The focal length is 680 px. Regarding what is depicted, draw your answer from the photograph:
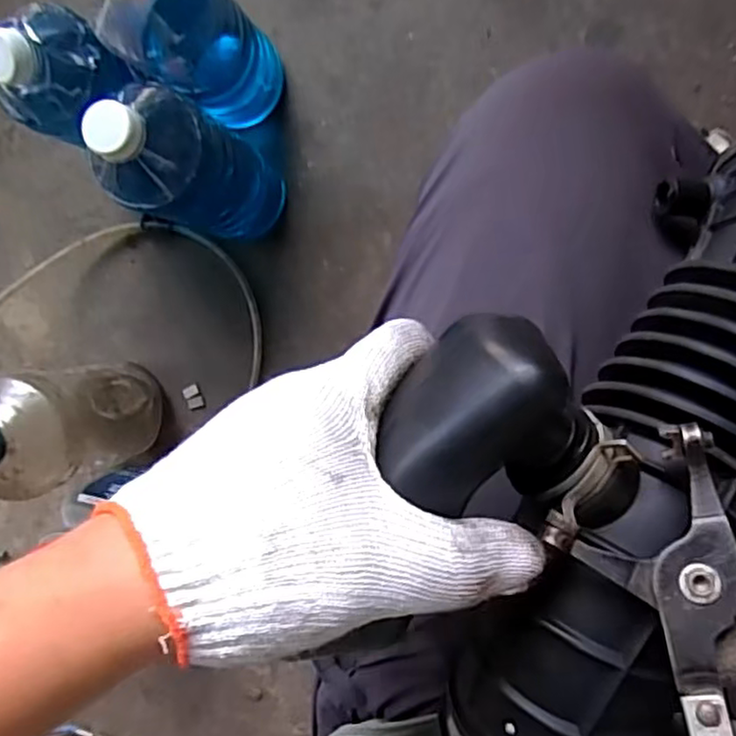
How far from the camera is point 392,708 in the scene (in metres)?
0.36

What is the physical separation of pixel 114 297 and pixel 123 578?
24.90 inches

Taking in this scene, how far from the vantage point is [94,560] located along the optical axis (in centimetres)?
20.1

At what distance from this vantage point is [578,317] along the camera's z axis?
331 mm

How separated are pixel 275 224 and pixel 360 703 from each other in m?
0.50

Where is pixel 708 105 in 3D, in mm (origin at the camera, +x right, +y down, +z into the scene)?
(329, -254, 650)

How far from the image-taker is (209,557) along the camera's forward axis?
7.85 inches

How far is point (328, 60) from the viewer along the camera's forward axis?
71.4cm

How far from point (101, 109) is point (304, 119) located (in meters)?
0.28

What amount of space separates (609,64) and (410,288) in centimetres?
16.3

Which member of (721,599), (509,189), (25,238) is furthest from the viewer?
(25,238)

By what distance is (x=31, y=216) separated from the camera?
786 millimetres

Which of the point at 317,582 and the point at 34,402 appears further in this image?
the point at 34,402

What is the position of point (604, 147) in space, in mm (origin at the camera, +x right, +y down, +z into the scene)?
(123, -115, 352)

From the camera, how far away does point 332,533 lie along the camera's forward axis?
204mm

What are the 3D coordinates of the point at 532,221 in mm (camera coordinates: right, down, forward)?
(82, -73, 339)

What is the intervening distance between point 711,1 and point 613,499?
61.1cm

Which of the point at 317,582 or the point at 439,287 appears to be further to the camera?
the point at 439,287

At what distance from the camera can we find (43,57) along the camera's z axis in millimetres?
529

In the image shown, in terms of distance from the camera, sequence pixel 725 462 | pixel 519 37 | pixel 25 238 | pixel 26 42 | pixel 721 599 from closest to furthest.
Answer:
pixel 721 599, pixel 725 462, pixel 26 42, pixel 519 37, pixel 25 238

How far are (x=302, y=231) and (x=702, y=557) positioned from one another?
22.75 inches

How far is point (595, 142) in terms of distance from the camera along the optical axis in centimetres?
35.1

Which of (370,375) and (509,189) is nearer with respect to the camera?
(370,375)
